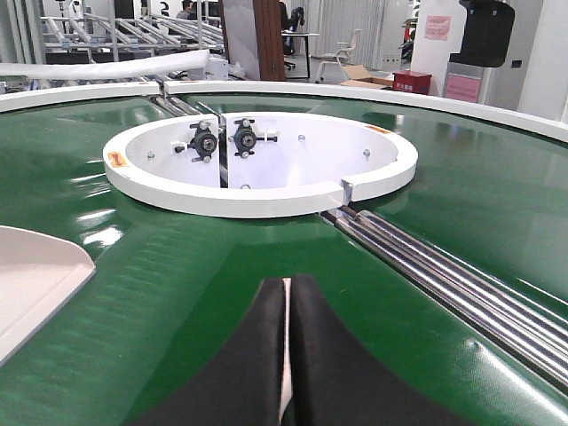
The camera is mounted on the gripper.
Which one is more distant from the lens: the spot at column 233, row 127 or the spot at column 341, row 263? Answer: The spot at column 233, row 127.
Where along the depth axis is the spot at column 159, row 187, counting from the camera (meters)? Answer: 0.681 meters.
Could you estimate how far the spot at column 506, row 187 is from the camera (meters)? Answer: 0.852 meters.
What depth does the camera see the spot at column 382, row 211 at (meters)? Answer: 0.731 meters.
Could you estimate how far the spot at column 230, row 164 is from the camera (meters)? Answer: 1.184 meters.
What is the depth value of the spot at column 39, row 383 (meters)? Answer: 0.376 meters.
